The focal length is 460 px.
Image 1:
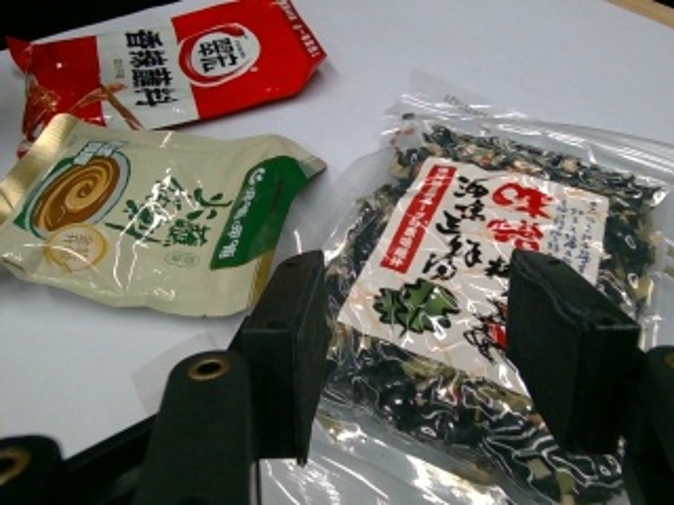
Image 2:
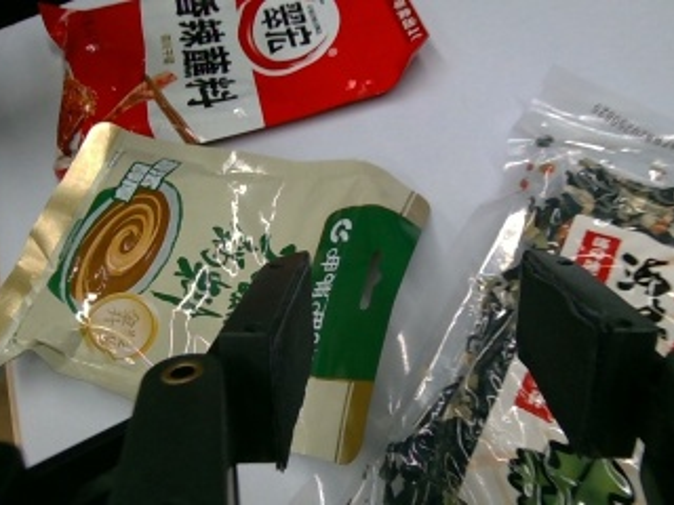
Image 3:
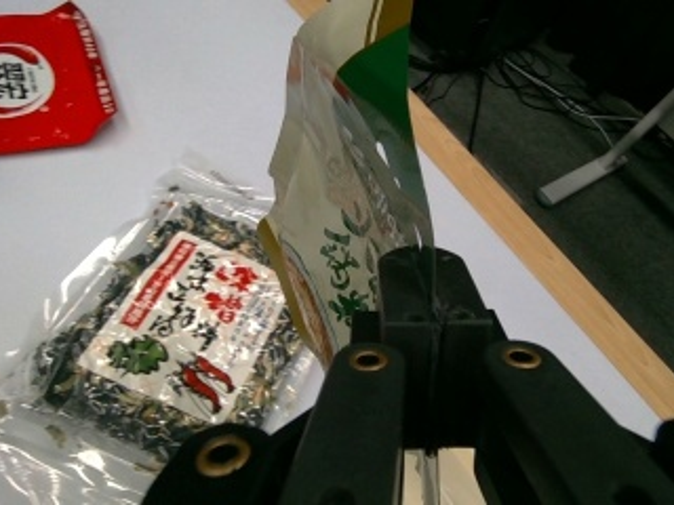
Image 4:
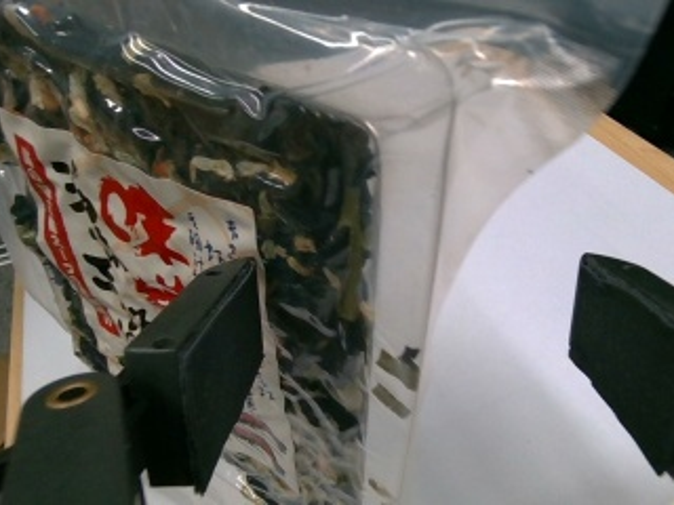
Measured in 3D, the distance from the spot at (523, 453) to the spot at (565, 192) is 23.6 cm.
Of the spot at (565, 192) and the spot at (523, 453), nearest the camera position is the spot at (523, 453).
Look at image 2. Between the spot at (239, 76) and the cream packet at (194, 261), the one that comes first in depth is the cream packet at (194, 261).
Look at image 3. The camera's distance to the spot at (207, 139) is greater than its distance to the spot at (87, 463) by 15.6 cm.
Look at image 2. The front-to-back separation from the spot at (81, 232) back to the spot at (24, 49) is 11.0 cm.
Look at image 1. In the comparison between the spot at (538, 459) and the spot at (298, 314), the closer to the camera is the spot at (298, 314).
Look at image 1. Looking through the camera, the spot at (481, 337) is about 18.4 cm away.
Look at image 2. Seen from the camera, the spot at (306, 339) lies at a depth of 9.4 cm.
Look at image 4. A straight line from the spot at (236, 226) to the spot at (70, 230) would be 7.9 cm long.
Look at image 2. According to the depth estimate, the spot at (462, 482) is 13.9 cm from the camera.
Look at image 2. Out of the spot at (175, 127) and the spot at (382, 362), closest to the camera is the spot at (382, 362).
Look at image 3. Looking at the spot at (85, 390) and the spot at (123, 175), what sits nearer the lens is the spot at (85, 390).
